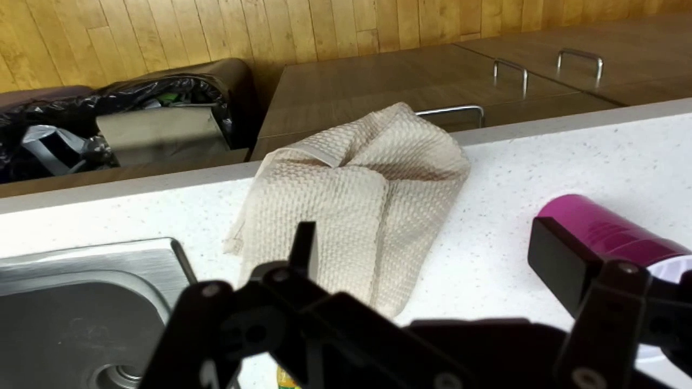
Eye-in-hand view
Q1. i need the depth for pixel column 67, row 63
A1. 1.090 m, roughly.

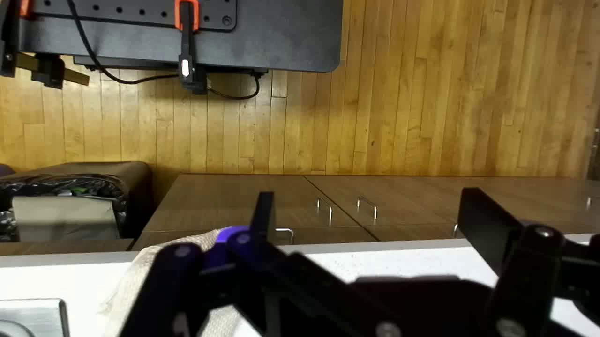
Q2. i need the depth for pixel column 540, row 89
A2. 1.514 m, roughly.

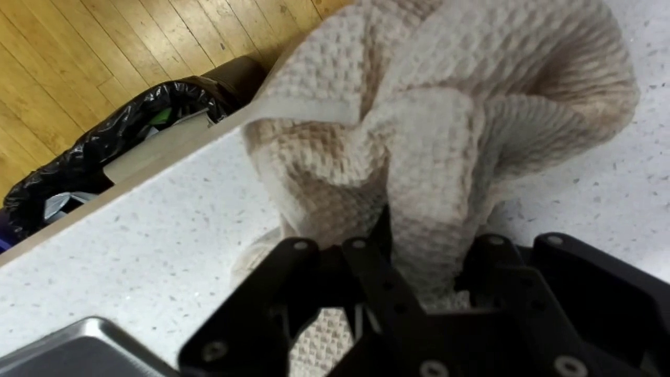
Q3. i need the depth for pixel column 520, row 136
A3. 0.125 m, roughly.

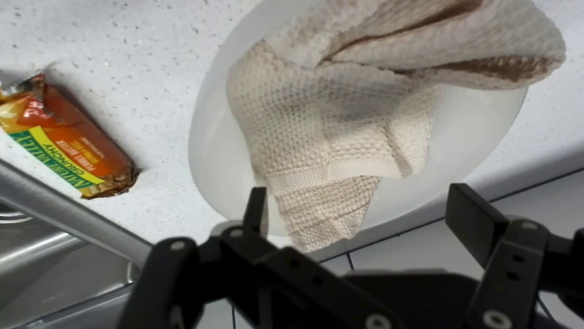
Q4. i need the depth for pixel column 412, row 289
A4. 0.091 m, roughly.

